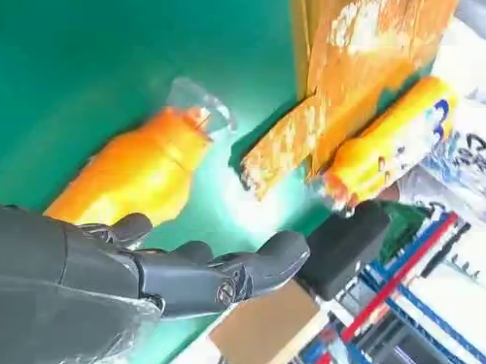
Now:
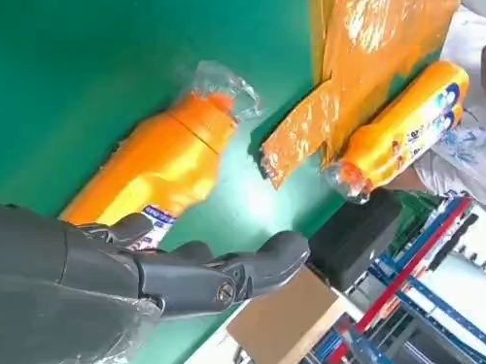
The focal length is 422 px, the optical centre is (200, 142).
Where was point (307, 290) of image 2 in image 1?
[290, 301]
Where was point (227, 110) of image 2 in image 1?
[200, 129]
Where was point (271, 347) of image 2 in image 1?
[256, 351]
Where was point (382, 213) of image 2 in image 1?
[369, 225]
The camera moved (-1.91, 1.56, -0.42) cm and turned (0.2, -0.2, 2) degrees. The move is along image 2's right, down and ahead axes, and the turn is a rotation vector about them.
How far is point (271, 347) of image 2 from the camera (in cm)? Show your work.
In image 1: (256, 351)
Lens distortion: small
Without the rotation = (256, 351) rotated by (-0.2, 0.2, -2) degrees = (265, 351)
Parallax in x = 265 - 271 = -6 px, too small to triangulate
Estimated depth ≈ 81.7 cm
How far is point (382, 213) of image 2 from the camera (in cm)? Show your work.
In image 1: (369, 225)
Lens distortion: small
Without the rotation = (369, 225) rotated by (-0.2, 0.2, -2) degrees = (374, 221)
Parallax in x = 374 - 382 = -8 px, too small to triangulate
Estimated depth ≈ 85.9 cm
